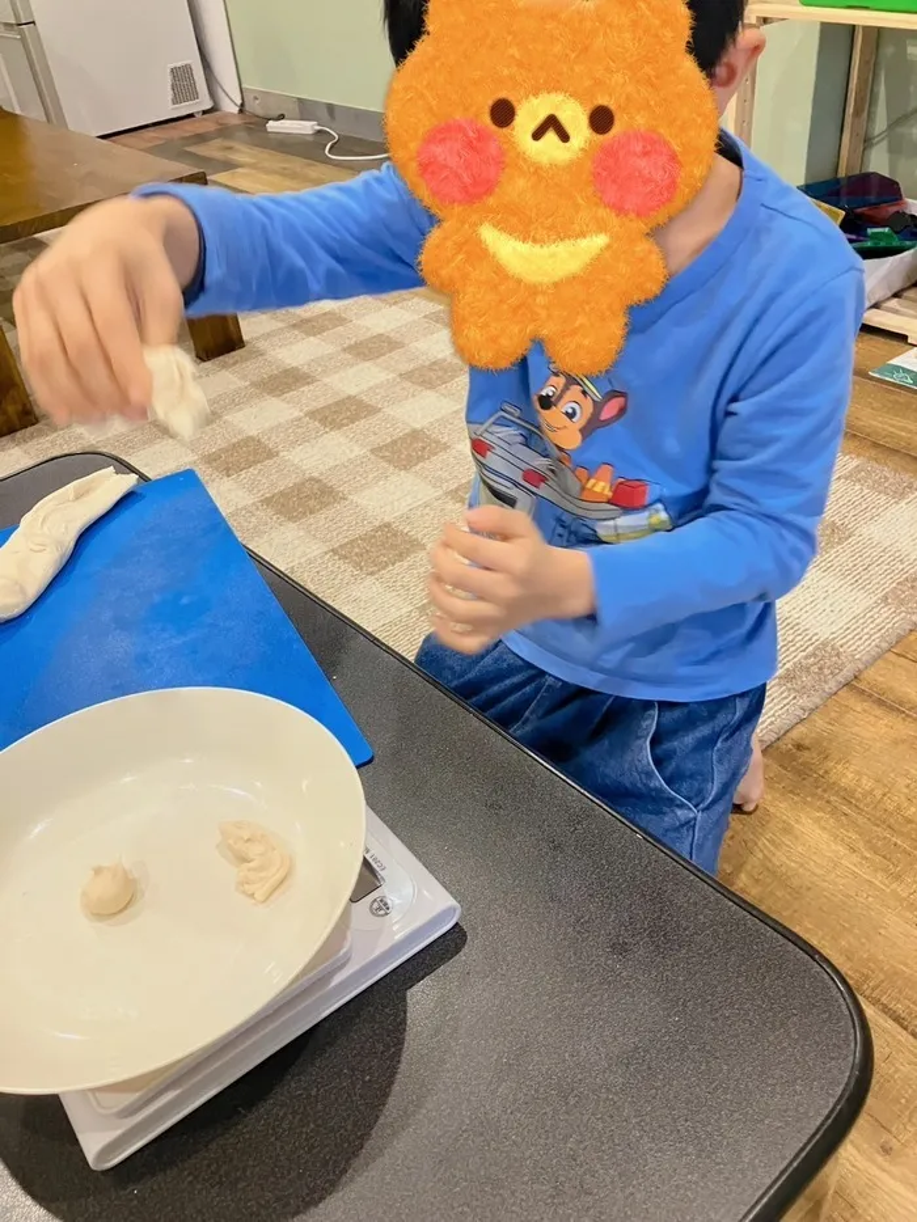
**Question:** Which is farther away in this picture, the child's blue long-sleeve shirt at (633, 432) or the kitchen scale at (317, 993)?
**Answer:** the child's blue long-sleeve shirt

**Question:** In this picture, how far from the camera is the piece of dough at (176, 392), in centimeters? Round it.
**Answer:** 71 cm

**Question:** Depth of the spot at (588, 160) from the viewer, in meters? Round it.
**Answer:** 0.70 m

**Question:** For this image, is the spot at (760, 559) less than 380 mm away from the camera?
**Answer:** no

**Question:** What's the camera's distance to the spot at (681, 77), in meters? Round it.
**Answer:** 0.69 m

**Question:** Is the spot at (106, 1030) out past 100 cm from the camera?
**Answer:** no

